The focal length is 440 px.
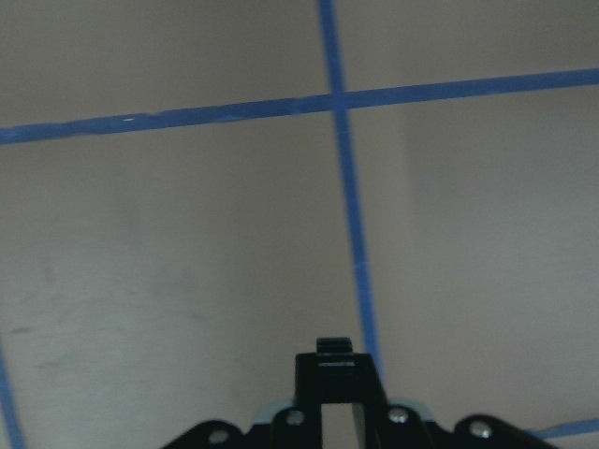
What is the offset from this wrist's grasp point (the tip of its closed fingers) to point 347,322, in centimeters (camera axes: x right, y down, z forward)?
(1.8, 0.5, 11.7)

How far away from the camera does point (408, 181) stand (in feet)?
0.878

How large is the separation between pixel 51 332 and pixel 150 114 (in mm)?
149

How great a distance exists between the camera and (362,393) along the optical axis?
0.422ft

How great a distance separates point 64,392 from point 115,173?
144 millimetres

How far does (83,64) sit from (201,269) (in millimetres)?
138

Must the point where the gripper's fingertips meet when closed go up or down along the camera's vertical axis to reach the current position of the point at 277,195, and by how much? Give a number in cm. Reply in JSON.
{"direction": "up", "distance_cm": 7.5}

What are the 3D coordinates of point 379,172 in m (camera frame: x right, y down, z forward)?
(0.048, -0.032, 0.266)

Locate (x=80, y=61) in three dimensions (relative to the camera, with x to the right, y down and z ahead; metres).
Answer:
(-0.128, -0.094, 0.250)

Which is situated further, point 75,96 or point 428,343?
point 428,343

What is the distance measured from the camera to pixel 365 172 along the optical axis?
26.6cm

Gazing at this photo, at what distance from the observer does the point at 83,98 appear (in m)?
0.254

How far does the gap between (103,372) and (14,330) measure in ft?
0.198

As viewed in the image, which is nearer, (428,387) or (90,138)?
(90,138)

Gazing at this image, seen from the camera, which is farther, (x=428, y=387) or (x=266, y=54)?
(x=428, y=387)

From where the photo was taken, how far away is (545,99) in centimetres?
26.4

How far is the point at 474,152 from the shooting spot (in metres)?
0.267

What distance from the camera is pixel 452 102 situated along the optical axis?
26.2cm

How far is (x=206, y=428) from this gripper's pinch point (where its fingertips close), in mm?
65

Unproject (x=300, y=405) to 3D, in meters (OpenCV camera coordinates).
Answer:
(0.000, 0.050, 0.121)

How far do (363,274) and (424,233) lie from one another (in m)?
0.046

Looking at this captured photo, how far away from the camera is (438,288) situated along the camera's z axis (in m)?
0.277

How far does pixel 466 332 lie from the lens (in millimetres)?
281

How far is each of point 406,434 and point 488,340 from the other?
203 millimetres

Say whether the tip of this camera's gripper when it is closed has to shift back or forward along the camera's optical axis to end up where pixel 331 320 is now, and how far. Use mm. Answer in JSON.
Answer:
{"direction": "forward", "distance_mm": 117}
